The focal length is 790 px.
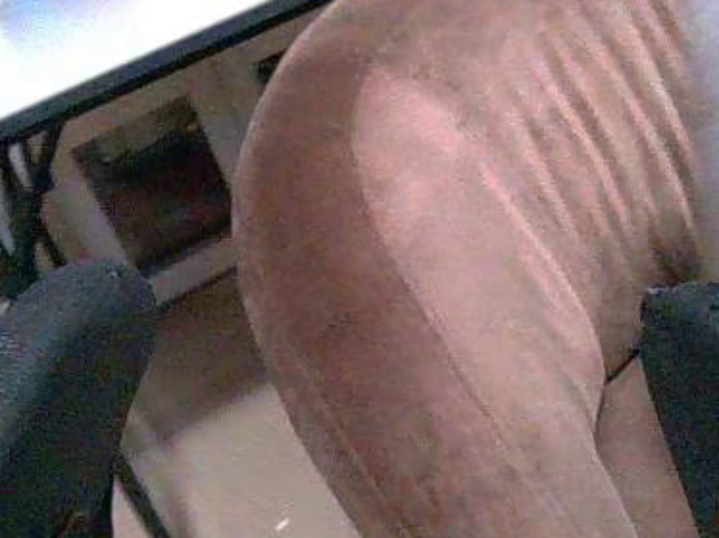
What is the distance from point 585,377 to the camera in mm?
575

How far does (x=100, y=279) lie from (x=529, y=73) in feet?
1.77

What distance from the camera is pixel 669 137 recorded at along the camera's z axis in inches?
25.44

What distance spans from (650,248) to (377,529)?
0.37m

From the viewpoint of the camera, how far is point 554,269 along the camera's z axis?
22.64 inches

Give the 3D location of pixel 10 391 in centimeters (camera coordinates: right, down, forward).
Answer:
(-3.0, 1.1, 6.8)

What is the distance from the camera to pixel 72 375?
74 millimetres

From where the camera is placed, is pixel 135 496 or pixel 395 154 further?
pixel 135 496

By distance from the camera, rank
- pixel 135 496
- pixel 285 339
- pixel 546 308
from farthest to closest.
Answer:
pixel 135 496
pixel 546 308
pixel 285 339

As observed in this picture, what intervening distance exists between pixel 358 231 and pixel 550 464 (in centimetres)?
16.4

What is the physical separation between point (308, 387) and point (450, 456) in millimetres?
81

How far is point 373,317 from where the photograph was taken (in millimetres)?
423

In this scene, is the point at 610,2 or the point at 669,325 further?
the point at 610,2

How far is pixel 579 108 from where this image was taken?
1.980 ft

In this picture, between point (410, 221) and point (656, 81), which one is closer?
point (410, 221)

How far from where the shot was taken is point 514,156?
56.6 centimetres

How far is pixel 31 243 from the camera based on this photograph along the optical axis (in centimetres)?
84.8

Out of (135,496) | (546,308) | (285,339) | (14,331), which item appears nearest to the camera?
(14,331)

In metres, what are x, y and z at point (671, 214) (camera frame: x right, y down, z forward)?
(0.258, -0.046, 0.655)

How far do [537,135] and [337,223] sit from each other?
0.20m

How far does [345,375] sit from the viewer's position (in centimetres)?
41.1

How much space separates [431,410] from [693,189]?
0.38m

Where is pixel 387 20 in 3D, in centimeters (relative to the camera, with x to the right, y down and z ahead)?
(2.0, -18.2, 56.8)
